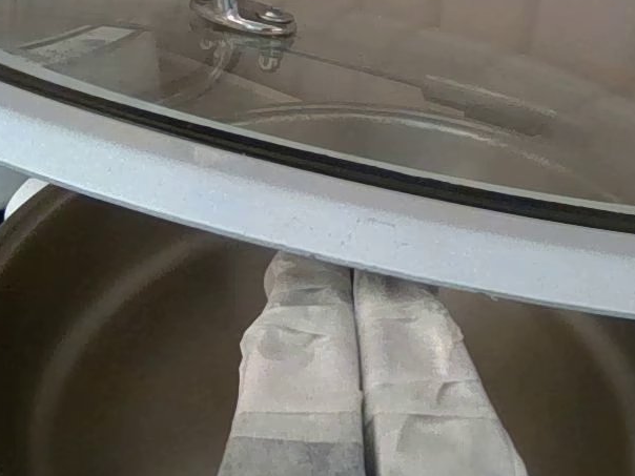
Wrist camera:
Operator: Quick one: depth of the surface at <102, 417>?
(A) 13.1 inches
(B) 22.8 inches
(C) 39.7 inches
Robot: (A)
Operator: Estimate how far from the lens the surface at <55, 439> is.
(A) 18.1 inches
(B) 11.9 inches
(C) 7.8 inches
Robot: (B)
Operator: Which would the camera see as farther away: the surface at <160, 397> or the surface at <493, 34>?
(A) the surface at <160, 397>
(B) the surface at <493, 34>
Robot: (B)
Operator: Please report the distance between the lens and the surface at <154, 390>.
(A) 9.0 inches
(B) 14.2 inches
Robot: (B)
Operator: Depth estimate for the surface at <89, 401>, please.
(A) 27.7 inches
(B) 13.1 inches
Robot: (B)
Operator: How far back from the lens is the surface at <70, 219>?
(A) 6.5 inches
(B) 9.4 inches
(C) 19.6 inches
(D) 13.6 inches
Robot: (D)
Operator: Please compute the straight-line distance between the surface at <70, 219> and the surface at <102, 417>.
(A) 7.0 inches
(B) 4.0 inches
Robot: (B)
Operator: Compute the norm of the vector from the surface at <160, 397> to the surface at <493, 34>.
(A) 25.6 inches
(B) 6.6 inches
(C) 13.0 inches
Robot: (C)
